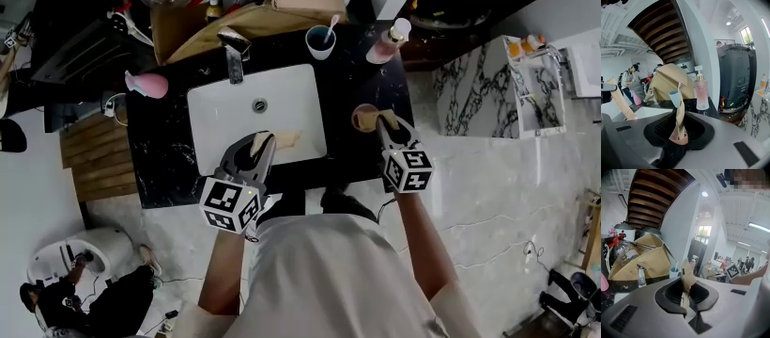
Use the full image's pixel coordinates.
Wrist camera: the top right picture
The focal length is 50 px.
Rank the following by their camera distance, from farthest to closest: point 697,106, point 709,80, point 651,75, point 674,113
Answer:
1. point 651,75
2. point 709,80
3. point 697,106
4. point 674,113

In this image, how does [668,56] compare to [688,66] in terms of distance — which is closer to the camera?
[688,66]

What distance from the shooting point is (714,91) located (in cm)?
61.3

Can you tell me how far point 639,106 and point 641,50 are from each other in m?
2.802

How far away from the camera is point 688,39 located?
149.1 centimetres

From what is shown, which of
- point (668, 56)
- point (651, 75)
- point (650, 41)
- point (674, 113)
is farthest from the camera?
point (668, 56)

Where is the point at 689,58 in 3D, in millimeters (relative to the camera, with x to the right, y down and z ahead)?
(115, -736, 1355)

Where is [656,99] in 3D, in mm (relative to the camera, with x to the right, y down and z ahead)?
(-293, 153, 456)

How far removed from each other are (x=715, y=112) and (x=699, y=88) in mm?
176

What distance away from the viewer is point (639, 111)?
15.17 inches

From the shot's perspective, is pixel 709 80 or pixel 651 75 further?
pixel 651 75

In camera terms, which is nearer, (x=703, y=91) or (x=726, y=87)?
(x=703, y=91)

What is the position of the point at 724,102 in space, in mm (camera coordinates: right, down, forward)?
(629, 277, 700)

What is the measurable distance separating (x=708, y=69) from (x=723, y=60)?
0.253m

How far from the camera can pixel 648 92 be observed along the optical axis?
50.8 centimetres

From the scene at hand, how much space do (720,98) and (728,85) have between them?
10.19 inches

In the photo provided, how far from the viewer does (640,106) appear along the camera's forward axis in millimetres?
458

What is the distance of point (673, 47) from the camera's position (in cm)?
161.3

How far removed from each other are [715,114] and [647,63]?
3621 mm

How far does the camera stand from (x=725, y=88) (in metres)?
0.665

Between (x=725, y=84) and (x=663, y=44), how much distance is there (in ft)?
6.638

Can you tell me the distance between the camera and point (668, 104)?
0.429 meters

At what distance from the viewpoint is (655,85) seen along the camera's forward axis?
0.432 m
